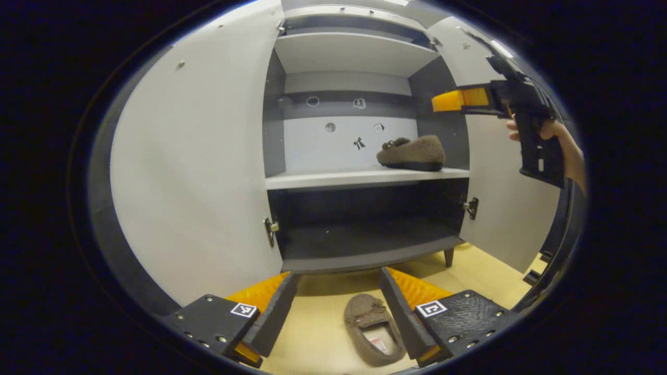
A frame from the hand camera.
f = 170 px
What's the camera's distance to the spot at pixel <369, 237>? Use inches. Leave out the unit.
16.8
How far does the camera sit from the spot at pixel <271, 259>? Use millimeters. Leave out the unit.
274
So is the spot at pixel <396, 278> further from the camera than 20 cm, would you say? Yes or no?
No.
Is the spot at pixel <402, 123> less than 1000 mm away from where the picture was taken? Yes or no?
Yes.
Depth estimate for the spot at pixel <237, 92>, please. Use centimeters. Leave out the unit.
16.4
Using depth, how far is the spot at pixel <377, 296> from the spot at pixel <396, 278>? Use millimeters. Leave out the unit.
246
